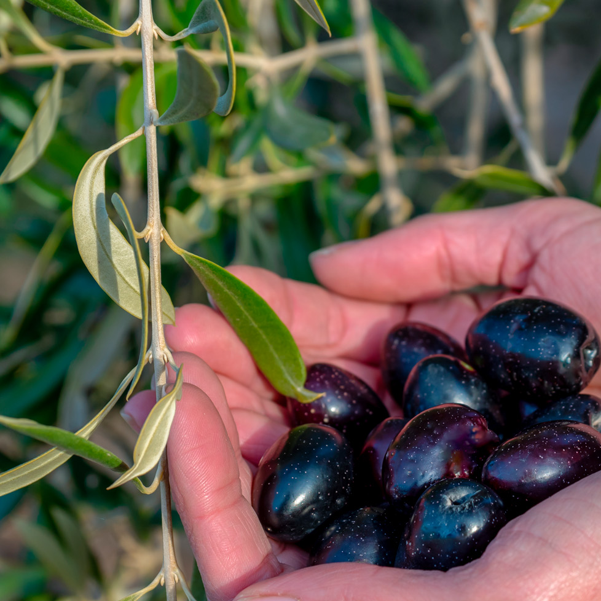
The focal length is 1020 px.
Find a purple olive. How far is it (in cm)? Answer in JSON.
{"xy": [534, 349], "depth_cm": 21.5}
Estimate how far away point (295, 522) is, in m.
0.20
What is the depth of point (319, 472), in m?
0.20
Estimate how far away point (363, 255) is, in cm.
24.5
